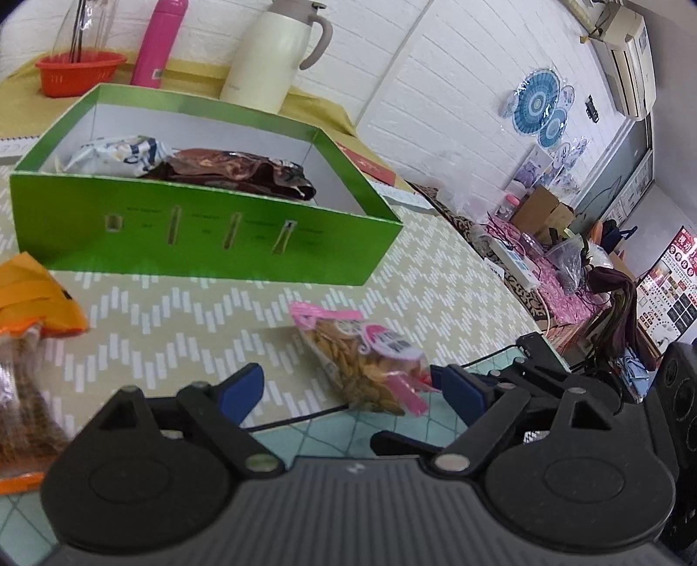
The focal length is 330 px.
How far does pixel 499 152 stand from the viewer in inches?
44.73

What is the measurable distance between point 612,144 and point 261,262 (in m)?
2.402

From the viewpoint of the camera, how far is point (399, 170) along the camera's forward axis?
99.2 centimetres

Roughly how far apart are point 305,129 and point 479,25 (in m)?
0.777

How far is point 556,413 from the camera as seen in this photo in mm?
71

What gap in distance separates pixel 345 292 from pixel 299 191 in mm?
95

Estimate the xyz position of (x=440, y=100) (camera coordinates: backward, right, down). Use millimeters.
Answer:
(-840, 246, -569)

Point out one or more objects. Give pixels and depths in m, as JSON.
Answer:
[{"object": "brown packet", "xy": [243, 172], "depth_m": 0.235}, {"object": "white packet", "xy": [117, 155], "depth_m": 0.172}, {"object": "desk", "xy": [436, 279], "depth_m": 0.373}]

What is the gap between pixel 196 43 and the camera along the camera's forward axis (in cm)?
45.2

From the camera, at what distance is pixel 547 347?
38.4 cm

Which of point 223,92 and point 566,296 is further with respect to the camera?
point 566,296

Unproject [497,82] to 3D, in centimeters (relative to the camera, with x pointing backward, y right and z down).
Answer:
(-86.1, 46.6, -69.7)

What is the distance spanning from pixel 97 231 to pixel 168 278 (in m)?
0.060

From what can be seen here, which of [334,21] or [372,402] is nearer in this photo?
[372,402]

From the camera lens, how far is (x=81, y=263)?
14.6 cm

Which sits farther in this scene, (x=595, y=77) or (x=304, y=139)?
(x=595, y=77)

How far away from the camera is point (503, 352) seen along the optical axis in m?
0.332

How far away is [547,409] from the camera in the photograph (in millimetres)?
79
